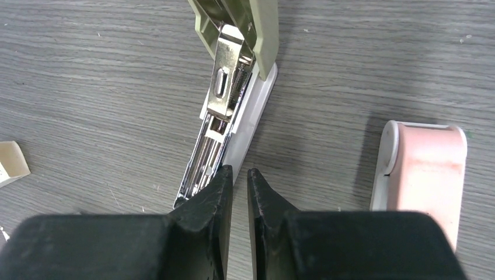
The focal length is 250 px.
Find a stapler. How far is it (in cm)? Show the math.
Pixel: (418, 184)
Edge pixels: (375, 177), (462, 188)
Size in pixels = √((462 − 375)² + (188 − 177)²) = 88 px
Physical size ≈ 3.6 cm
Depth = focal length × physical size ÷ size in pixels = 250 × 3.6 ÷ 88 = 10.2 cm
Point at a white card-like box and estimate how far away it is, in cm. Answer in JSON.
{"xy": [14, 169], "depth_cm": 20.6}
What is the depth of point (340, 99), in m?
0.14
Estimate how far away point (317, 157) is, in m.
0.14
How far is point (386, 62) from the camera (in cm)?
12.6
